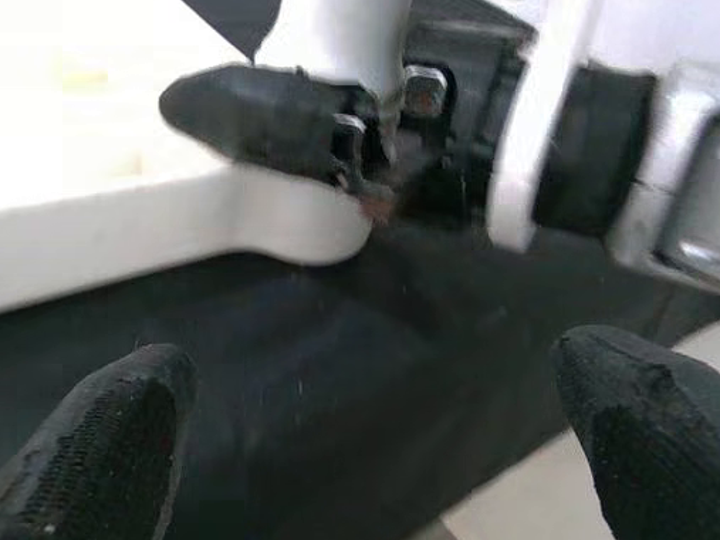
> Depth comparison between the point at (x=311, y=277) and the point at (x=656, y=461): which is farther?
point at (x=311, y=277)
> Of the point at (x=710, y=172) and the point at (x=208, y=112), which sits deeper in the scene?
point at (x=208, y=112)
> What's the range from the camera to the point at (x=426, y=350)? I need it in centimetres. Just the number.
24.0
